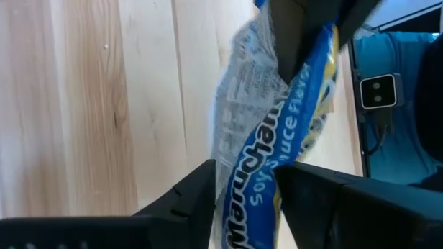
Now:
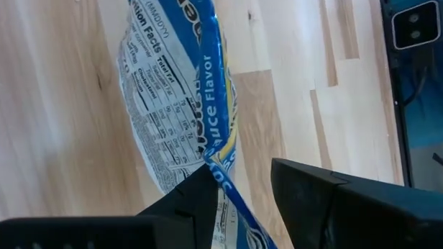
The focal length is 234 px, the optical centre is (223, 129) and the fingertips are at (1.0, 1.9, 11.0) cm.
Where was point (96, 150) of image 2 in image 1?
[103, 183]
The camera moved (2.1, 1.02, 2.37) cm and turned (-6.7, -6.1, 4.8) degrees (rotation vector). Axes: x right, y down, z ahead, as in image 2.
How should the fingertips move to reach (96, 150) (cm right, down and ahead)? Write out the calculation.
Match in image 1: (103, 183)
Lens distortion: small
With the camera's turn undone = (103, 183) rotated by (6.7, 6.1, -4.8) degrees = (138, 161)
Shift in x = 138 − 96 = 42 px
Pixels from centre = 138 − 223 = -85 px
Depth = (focal length × move right − pixels from centre × move ahead) ÷ shift = (234 × 2.1 − (-85) × 2.37) ÷ 42 = (491.4 − (-201.45)) ÷ 42 = 692.85 ÷ 42 = 16.5 cm
Right of the camera = (x − centre x) × depth ÷ focal length = (96 − 223) × 16.5 ÷ 234 = -9.0 cm
Down from the camera = (y − centre y) × depth ÷ focal length = (150 − 129) × 16.5 ÷ 234 = 1.5 cm
Offset = (right, down, depth) − fingertips = (-9.0, 1.5, 16.5) − (1.0, 1.9, 11.0) = (-10.0, -0.4, 5.5) cm
Between the fingers? no
